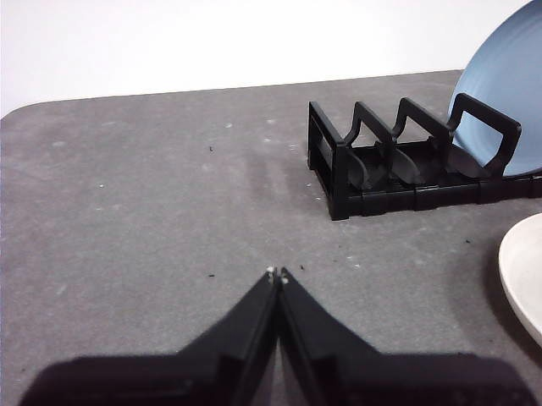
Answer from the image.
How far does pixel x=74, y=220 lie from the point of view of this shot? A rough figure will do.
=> About 38 centimetres.
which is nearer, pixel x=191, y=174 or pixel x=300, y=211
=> Pixel x=300, y=211.
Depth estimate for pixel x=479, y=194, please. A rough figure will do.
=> About 38 centimetres.
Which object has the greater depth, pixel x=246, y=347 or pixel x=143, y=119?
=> Pixel x=143, y=119.
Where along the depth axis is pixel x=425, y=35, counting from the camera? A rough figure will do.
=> About 76 centimetres.
